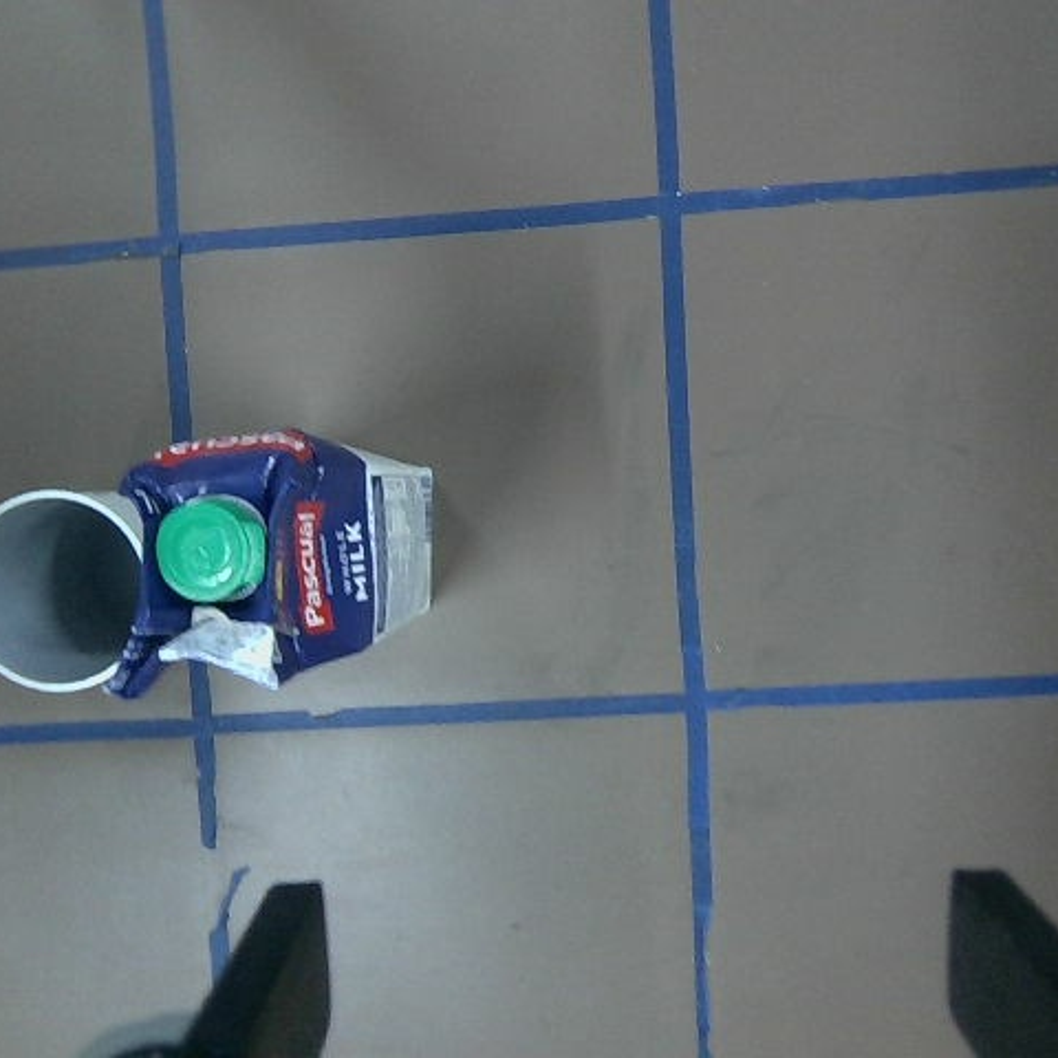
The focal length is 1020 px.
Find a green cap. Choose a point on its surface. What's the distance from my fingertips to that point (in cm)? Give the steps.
Where the fingertips would meet: pixel (633, 905), depth ≈ 16.0 cm
Green cap: pixel (210, 545), depth ≈ 30.6 cm
Ahead = object depth - fingertip depth = 30.6 - 16.0 = 14.6 cm
Right of the fingertips ≈ -11.7 cm
Down from the fingertips ≈ -5.3 cm
Distance = √(ahead² + right² + down²) = √(14.6² + (-11.7)² + (-5.3)²) = 19.4 cm
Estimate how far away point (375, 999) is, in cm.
51.7
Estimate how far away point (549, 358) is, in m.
0.49
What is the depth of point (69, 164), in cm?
49.7
